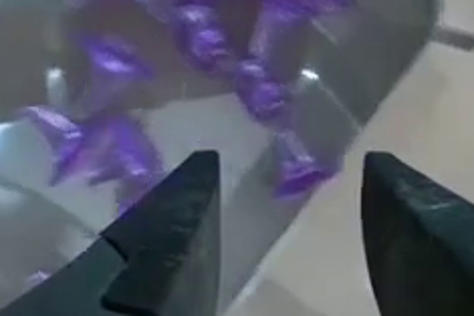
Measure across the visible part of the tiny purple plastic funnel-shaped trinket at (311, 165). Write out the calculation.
Real span ~ 1.6 cm
Opposite edges: (280, 164), (332, 166)
Span in pixels = sqrt((332 - 280)**2 + (166 - 164)**2) = 52 px
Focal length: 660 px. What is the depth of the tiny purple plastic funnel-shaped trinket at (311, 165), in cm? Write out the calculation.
Depth = focal length * real span / span in pixels = 660 * 1.6 / 52 = 20.3 cm
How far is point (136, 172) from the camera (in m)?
0.19
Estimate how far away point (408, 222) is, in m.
0.09
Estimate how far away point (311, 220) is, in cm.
20.4
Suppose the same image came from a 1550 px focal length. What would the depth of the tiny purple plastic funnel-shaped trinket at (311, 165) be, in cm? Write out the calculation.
Depth = focal length * real span / span in pixels = 1550 * 1.6 / 52 = 47.7 cm
